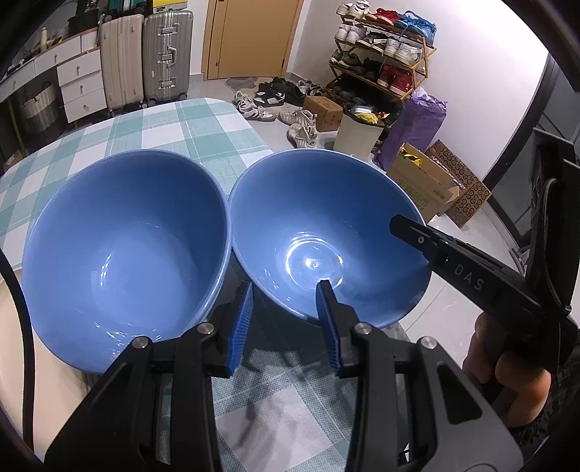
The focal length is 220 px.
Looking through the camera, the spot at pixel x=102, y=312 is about 6 inches away.
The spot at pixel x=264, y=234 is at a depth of 8 inches.
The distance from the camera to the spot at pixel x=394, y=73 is 48 inches.
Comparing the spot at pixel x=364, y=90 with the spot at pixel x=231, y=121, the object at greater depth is the spot at pixel x=364, y=90.
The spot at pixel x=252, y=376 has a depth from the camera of 7 inches.
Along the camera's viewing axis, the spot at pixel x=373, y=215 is 9 inches out.
